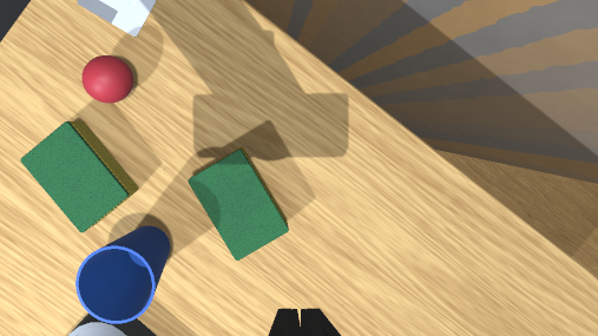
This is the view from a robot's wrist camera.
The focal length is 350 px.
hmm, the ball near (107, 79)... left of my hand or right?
left
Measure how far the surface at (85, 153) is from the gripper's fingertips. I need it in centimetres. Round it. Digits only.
38
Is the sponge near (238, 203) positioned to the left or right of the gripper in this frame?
left
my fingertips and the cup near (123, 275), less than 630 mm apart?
Yes.
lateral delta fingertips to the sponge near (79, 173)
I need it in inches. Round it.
left 9
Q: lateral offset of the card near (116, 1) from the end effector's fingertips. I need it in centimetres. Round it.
left 20
